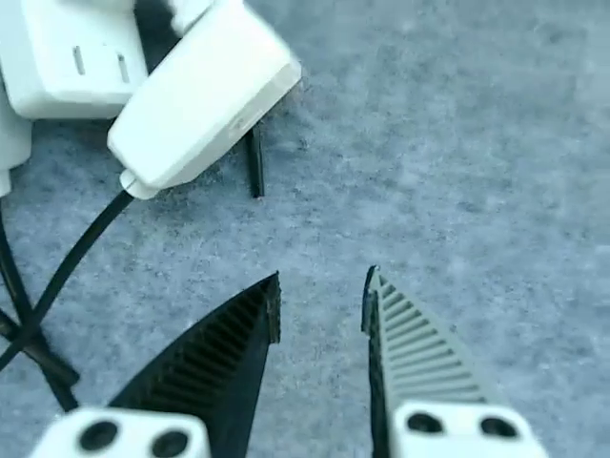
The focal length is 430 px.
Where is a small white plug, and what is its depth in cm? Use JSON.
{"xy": [232, 69], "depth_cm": 9.4}
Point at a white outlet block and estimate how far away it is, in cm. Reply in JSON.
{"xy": [72, 62], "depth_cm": 9.6}
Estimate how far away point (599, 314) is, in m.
0.141
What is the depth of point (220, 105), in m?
0.097
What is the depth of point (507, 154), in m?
0.130
